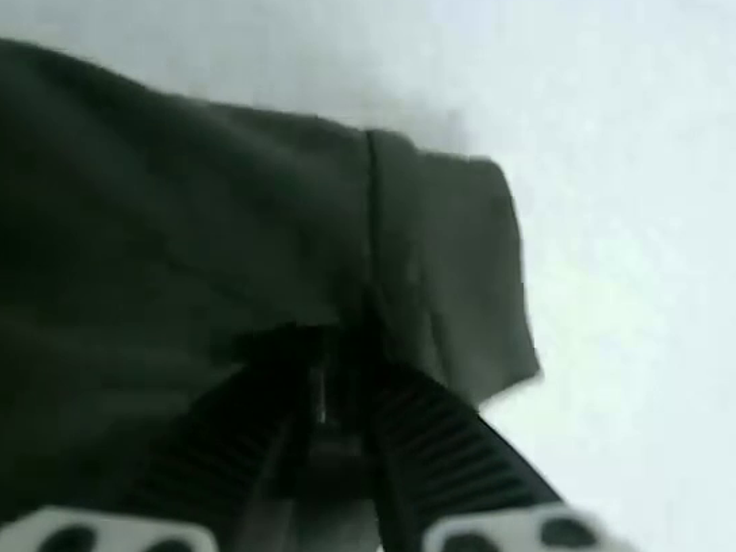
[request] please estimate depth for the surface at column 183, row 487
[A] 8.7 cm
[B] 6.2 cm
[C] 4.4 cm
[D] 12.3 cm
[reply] A
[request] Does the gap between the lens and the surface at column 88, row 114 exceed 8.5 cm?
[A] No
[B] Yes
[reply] B
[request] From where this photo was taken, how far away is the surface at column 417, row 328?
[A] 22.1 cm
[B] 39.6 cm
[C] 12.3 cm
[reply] C
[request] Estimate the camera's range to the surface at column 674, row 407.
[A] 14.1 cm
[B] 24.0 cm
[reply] A
